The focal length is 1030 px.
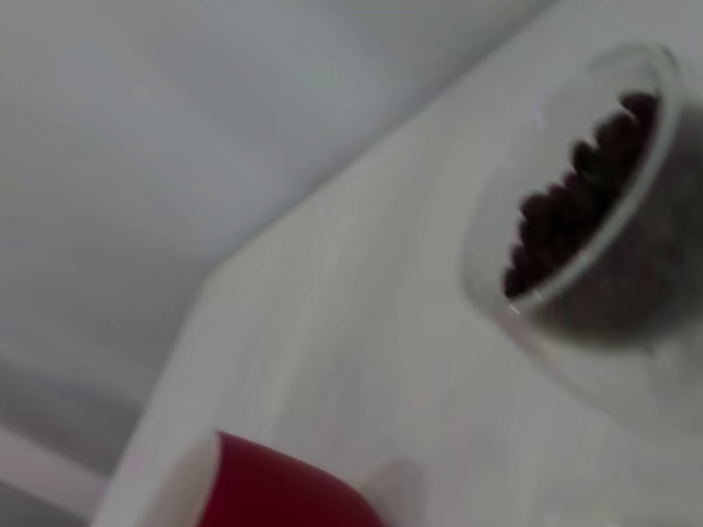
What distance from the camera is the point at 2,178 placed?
996mm

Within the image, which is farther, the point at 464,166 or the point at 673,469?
the point at 464,166

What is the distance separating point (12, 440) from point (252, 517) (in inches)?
54.63

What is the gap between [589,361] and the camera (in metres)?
0.37

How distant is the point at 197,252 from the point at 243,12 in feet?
1.15

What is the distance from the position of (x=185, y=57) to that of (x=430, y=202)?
25.8 cm

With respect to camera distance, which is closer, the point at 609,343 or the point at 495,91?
the point at 609,343

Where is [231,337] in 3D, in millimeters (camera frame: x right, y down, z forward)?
(-94, 58, 806)

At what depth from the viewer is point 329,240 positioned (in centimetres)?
71.6

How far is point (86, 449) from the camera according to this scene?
1.63m

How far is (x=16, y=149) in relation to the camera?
94.0 cm

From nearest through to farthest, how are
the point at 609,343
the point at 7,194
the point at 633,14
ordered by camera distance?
1. the point at 609,343
2. the point at 633,14
3. the point at 7,194

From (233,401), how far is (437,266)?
24.1cm

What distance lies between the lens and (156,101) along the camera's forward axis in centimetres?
80.8

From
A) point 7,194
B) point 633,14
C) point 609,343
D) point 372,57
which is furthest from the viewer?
point 7,194

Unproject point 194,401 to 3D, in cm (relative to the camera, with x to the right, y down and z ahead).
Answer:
(-12.3, 10.8, 80.5)

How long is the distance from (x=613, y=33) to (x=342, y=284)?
9.03 inches

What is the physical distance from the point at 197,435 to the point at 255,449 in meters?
0.34

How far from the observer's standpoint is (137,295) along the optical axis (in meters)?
1.11

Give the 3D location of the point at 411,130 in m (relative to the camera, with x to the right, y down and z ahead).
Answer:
(0.039, -0.088, 0.686)

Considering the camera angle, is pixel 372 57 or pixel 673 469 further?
pixel 372 57

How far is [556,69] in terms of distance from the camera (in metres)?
0.53

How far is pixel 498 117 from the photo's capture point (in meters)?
0.57
